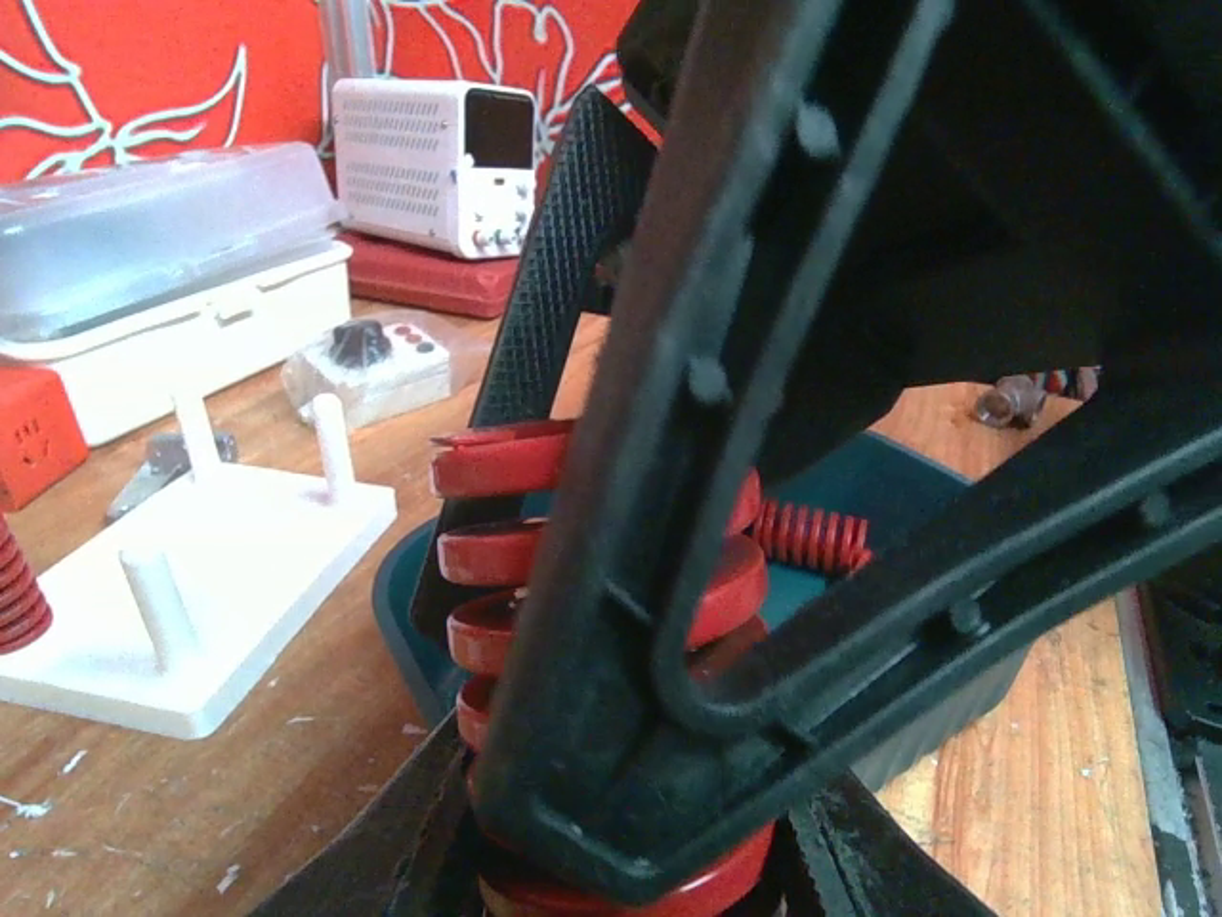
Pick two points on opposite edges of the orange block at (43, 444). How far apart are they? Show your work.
Physical span ≈ 6.8 cm
Opposite edges: (43, 369), (43, 491)
Apparent span = 491 - 369 = 122 px
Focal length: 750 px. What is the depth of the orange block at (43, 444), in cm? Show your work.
Depth = focal length * physical span / apparent span = 750 * 6.8 / 122 = 41.8 cm
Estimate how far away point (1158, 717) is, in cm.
29.8
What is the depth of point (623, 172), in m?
0.096
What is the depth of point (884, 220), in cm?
9.8
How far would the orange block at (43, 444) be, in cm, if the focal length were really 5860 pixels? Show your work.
Depth = focal length * physical span / apparent span = 5860 * 6.8 / 122 = 326.6 cm
